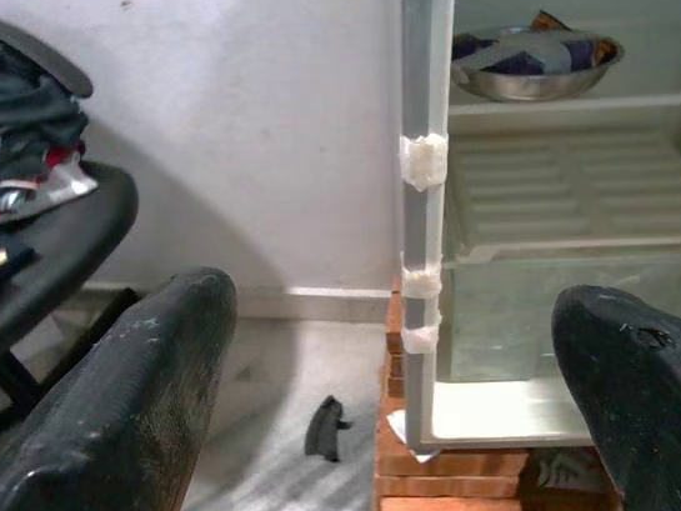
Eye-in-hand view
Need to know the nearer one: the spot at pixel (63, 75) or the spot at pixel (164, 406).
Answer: the spot at pixel (164, 406)
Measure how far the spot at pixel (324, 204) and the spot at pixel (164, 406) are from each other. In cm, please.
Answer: 88.5 centimeters
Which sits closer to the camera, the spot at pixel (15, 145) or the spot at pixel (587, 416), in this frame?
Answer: the spot at pixel (587, 416)
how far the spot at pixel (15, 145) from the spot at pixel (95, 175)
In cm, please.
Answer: 10.7 centimeters
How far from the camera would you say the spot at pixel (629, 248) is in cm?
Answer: 52.8 centimeters
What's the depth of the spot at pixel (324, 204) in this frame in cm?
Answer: 94.5 centimeters
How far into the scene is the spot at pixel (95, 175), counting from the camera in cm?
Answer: 77.0 centimeters
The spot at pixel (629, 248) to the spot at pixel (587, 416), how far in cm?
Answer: 51.7 centimeters
